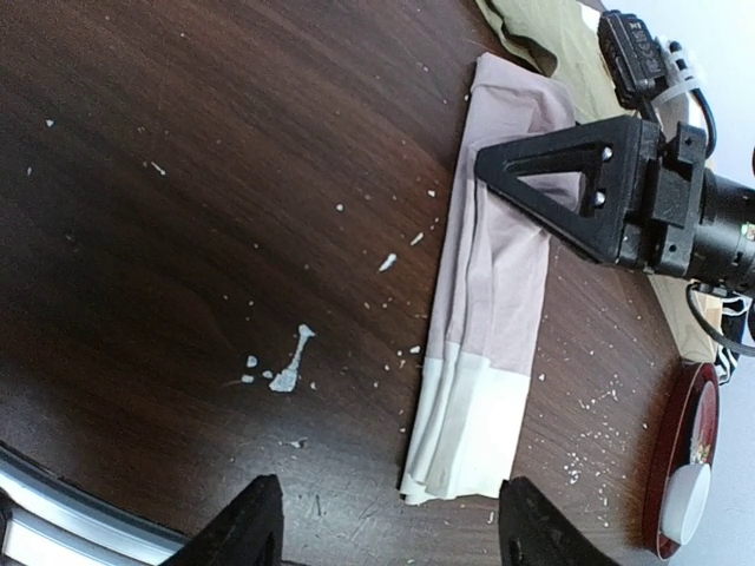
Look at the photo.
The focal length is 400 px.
The olive-green cloth at <568, 61> lies to the gripper's right.
Reaching the pink cloth at <493, 262> means the fingers travel 5.5 cm right, 1.3 cm up and 13.9 cm forward.
To point straight at the olive-green cloth at <568, 61>, the robot's hand shifts in its camera picture up.
The distance between the lens and the olive-green cloth at <568, 61> is 31.2 cm.
